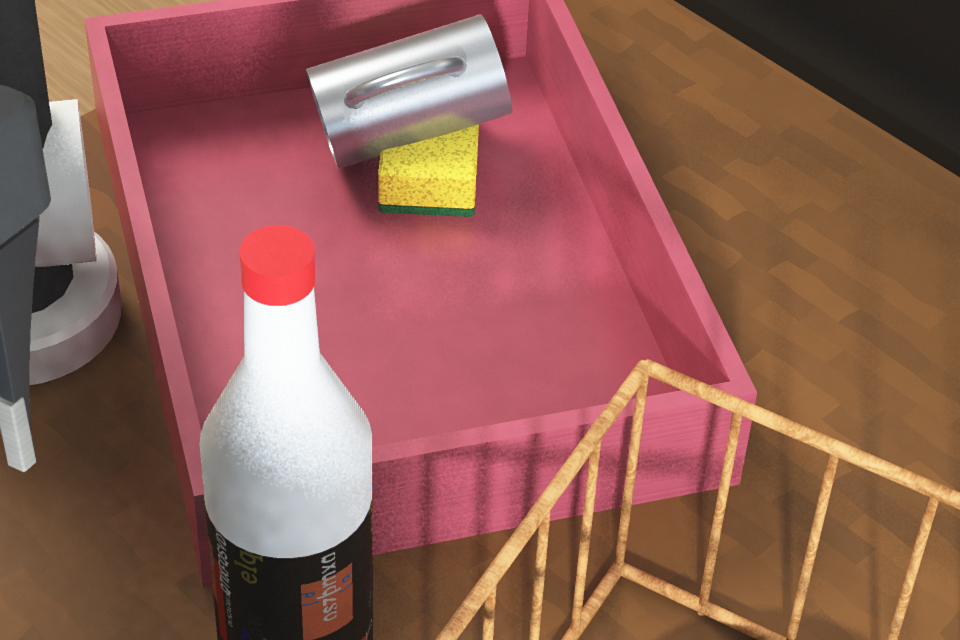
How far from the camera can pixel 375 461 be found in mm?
1062

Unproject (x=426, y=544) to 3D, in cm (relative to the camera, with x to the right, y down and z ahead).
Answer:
(-2.9, 12.0, 112.0)

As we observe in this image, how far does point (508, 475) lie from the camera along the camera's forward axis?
3.601ft

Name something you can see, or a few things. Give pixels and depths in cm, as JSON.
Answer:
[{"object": "bottle", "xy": [287, 467], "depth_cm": 89.0}]

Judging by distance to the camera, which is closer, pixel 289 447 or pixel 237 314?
pixel 289 447

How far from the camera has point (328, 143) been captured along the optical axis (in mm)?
1328

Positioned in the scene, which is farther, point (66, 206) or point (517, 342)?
point (517, 342)

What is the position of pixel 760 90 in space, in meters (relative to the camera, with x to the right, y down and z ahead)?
(0.188, -0.154, 1.402)

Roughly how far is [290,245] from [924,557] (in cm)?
45.2

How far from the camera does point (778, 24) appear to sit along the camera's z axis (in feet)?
4.795

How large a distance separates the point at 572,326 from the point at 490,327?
49 millimetres

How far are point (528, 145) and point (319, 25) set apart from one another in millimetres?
156

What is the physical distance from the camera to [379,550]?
3.652 feet

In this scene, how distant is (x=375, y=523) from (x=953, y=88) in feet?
1.717

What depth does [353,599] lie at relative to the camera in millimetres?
968

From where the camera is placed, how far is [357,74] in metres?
1.273

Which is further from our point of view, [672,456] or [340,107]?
[340,107]

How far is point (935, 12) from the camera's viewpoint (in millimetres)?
1347
